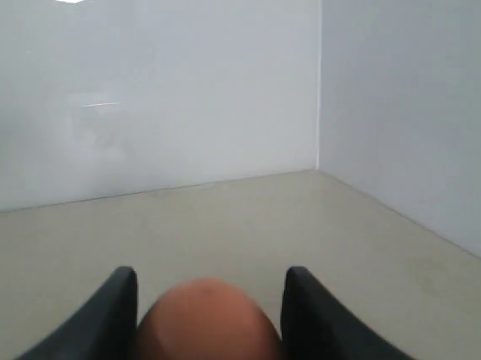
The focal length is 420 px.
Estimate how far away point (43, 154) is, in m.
0.712
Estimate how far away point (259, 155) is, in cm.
81.8
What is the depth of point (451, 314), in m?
0.419
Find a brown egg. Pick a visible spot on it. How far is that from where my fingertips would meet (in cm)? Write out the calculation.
Where the fingertips would meet: pixel (212, 296), depth ≈ 12.0 cm
Brown egg: pixel (209, 347), depth ≈ 9.1 cm
Forward = object depth - fingertip depth = 9.1 - 12.0 = -2.9 cm
Right of the fingertips ≈ -0.1 cm
Down from the fingertips ≈ 0.3 cm
Straight-line distance = √(forward² + right² + down²) = √((-2.9)² + (-0.1)² + 0.3²) = 2.9 cm
